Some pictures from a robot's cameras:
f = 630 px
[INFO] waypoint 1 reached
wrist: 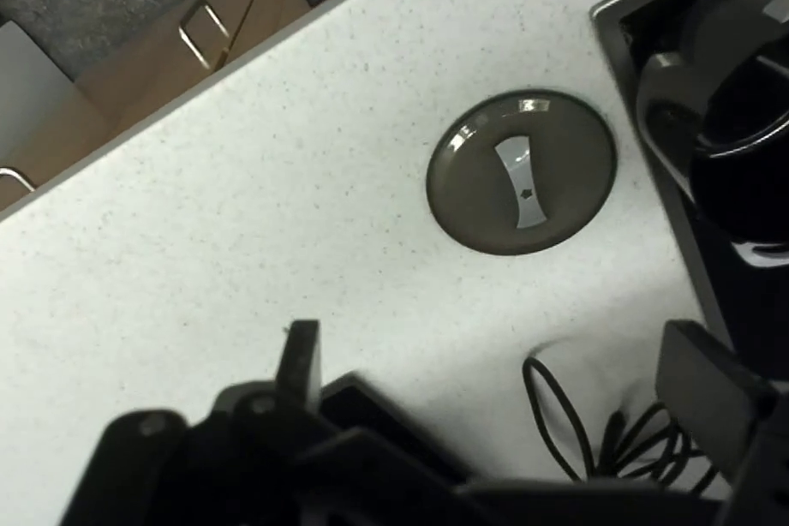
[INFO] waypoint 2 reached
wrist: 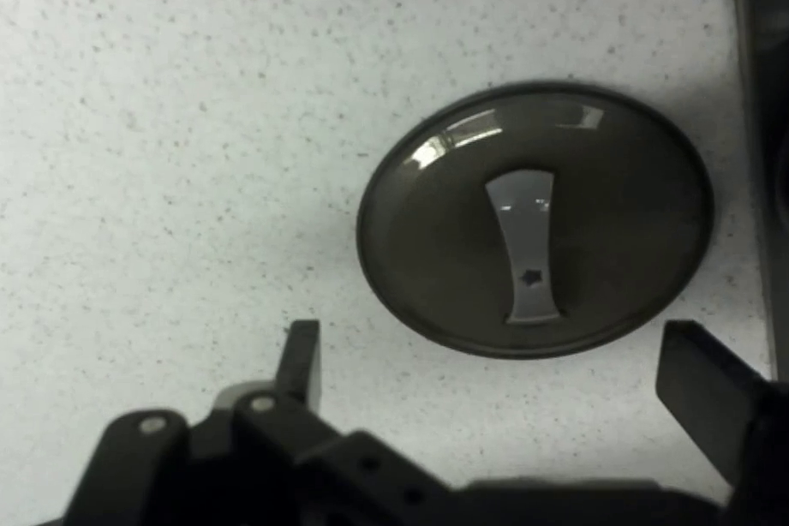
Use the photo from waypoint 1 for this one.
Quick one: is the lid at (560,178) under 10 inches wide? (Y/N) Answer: Y
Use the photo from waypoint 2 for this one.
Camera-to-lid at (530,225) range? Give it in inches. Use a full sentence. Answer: Measured from the camera, the lid at (530,225) is 7.6 inches away.
